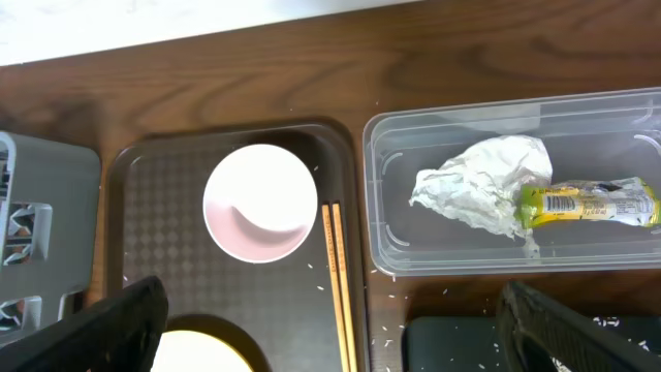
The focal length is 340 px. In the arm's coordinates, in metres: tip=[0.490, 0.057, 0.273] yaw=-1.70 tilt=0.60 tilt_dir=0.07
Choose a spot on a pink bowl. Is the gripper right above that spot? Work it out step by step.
Pink bowl: at (260, 202)
Spot straight below the gripper: (362, 256)
Offset right in the picture ~ -0.114 m
Offset up in the picture ~ 0.059 m
Picture right, in the arm's axes = (cos(yaw), sin(yaw)) = (cos(-1.70), sin(-1.70)) = (-0.129, -0.992)
Picture up, in the arm's axes = (-sin(yaw), cos(yaw)) = (0.992, -0.129)
Move = offset right * picture right + offset up * picture up = -0.114 * (-0.129, -0.992) + 0.059 * (0.992, -0.129) = (0.073, 0.105) m
Target = tip + move = (0.490, 0.057) + (0.073, 0.105) = (0.563, 0.162) m
Distance to move = sqrt(0.073**2 + 0.105**2) = 0.128 m
Lined up (within 0.02 m)? 0.128 >= 0.02, so no
